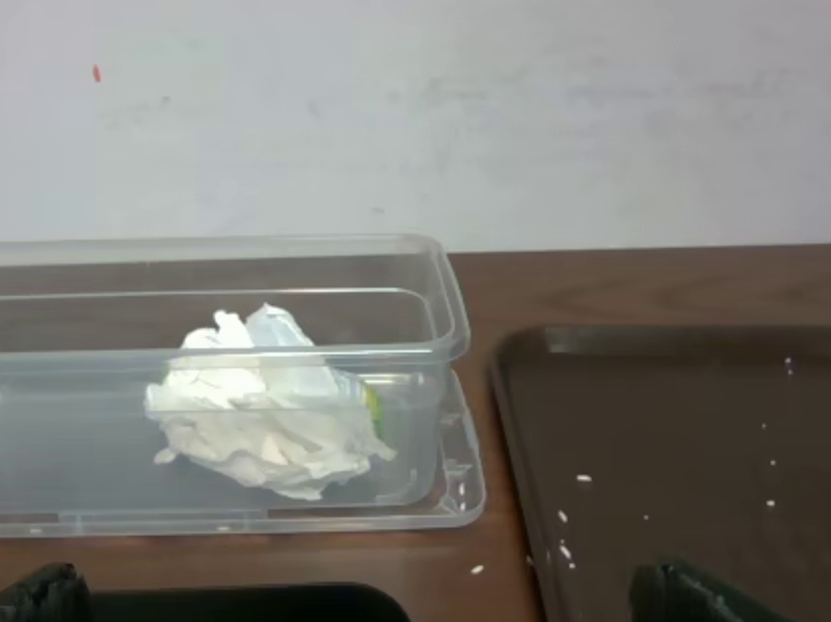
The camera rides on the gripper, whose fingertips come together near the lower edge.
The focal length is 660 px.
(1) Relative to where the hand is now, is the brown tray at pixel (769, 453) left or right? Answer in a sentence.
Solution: To grasp the brown tray at pixel (769, 453), the jaws have to slide right.
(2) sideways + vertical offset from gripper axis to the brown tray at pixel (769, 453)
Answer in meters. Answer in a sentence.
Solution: Aligning the claw with the brown tray at pixel (769, 453) in the end effector's frame takes 0.229 m to the right and 0.131 m down.
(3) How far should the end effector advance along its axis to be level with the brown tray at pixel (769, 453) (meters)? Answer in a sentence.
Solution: The approach-axis offset between the TCP and the brown tray at pixel (769, 453) is 0.231 m.
